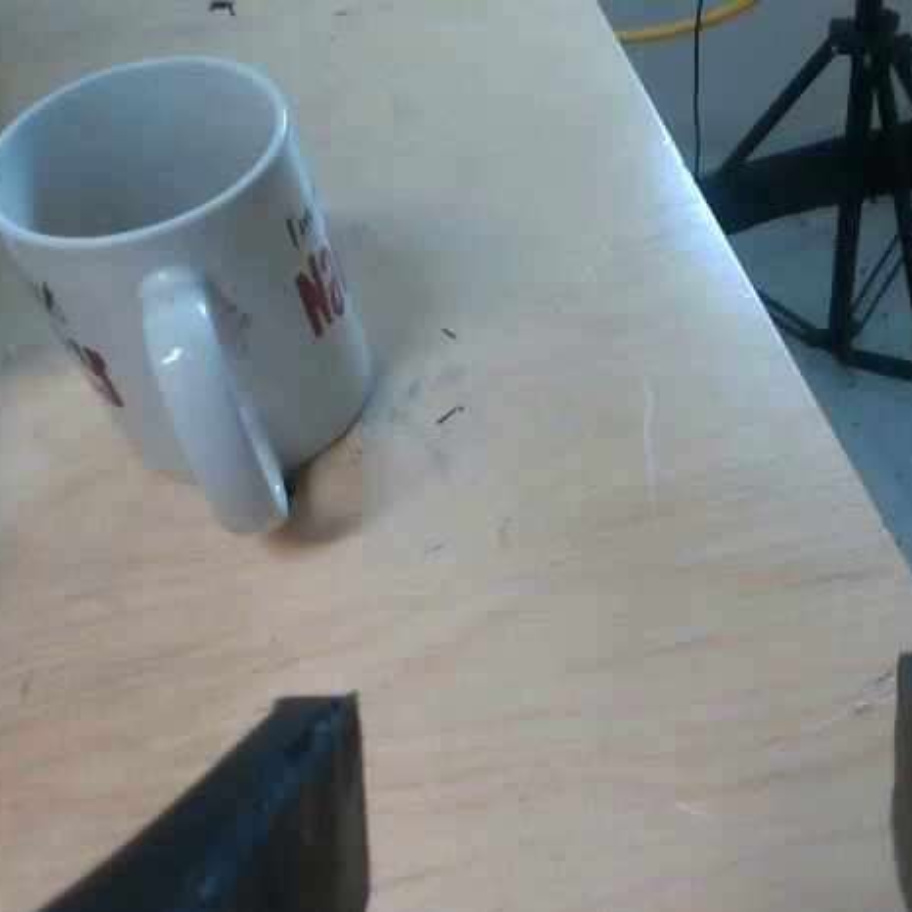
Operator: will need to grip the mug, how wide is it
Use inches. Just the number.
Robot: 3.0
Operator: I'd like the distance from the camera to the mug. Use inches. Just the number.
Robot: 13.5
